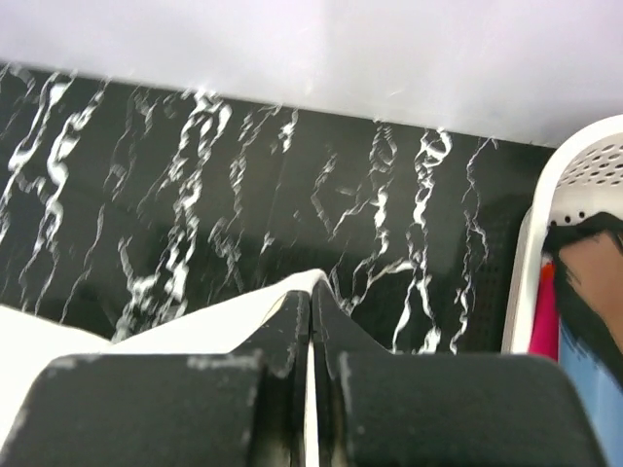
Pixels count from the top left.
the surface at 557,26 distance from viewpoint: 8 in
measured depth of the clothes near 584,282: 7 in
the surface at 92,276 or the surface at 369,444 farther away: The surface at 92,276
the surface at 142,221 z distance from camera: 14 in
